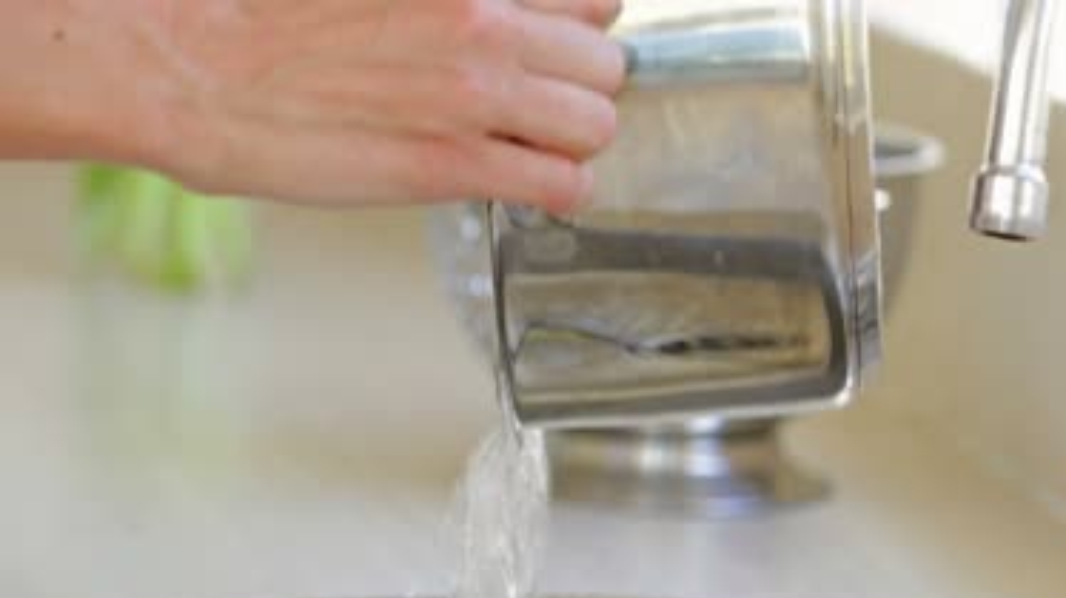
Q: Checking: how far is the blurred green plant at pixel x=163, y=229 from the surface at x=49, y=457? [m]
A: My estimate is 0.361 meters.
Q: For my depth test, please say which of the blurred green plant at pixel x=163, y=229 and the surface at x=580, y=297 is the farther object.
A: I think the blurred green plant at pixel x=163, y=229.
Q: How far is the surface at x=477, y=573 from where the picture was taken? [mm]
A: 1526 millimeters, roughly.
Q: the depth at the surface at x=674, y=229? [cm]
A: I'd estimate 140.3 centimeters.
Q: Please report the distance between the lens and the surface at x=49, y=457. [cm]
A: 182.8 centimeters from the camera.
